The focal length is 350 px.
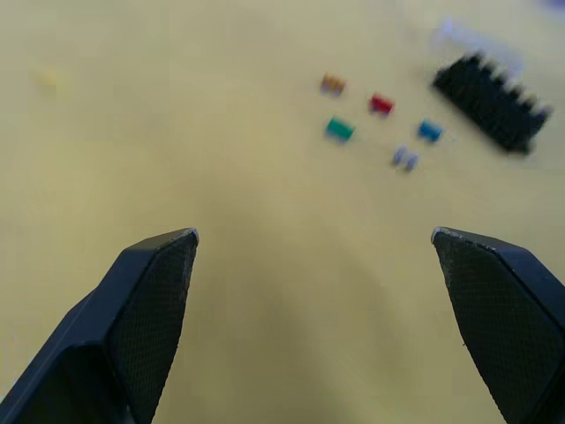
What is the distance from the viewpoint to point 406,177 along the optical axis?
0.726ft

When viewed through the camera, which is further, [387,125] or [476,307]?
[387,125]

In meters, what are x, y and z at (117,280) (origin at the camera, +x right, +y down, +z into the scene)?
(-0.032, 0.013, 0.066)

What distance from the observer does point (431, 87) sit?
299 millimetres

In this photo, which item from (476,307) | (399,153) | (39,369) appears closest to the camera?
(39,369)

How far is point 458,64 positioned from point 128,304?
31.4 cm

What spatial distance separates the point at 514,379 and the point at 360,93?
0.231m

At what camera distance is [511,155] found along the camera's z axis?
27.6 cm

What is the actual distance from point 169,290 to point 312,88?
204 millimetres

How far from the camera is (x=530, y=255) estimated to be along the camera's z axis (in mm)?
74

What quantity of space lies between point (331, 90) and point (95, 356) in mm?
236

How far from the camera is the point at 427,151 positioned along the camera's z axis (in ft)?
0.803

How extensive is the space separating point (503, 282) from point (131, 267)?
0.076m

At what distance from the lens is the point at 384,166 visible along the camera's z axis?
222 mm

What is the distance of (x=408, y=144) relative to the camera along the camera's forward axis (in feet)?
0.796

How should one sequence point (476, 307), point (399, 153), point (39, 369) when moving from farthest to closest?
point (399, 153), point (476, 307), point (39, 369)

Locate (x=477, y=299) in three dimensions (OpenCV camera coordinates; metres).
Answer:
(0.045, 0.020, 0.079)

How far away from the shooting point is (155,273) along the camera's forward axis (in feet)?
0.234

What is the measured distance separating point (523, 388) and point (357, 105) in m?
0.219

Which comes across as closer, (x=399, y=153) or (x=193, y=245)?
(x=193, y=245)

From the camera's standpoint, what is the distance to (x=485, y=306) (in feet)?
0.246

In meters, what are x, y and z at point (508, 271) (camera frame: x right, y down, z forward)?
(0.047, 0.012, 0.071)

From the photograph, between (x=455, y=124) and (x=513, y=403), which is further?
(x=455, y=124)
